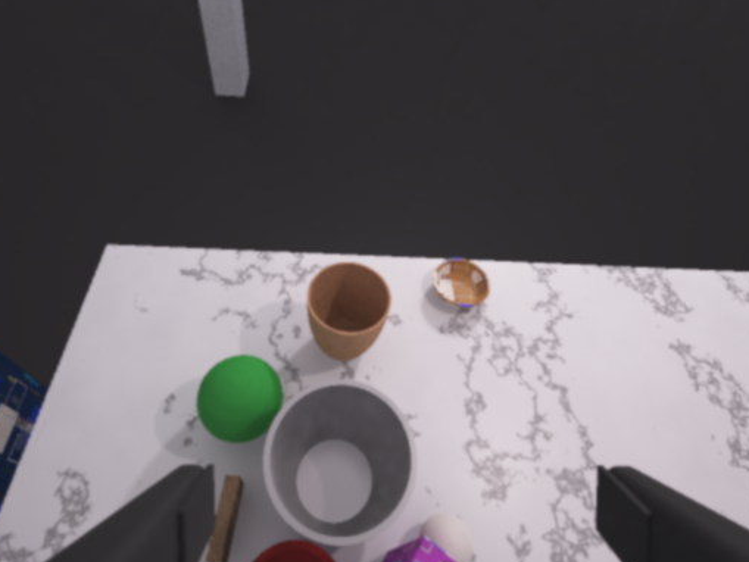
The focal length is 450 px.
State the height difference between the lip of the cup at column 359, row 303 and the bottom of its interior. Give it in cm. 7.7
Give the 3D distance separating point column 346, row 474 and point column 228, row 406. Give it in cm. 11.3
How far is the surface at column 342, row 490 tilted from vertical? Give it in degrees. 90
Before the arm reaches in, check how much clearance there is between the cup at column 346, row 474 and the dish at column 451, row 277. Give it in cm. 14.9
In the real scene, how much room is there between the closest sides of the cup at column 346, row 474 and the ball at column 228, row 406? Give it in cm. 1.5
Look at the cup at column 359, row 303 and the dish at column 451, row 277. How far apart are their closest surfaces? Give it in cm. 7.7
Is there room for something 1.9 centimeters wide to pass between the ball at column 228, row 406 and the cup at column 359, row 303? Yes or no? yes
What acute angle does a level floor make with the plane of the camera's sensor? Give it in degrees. 34
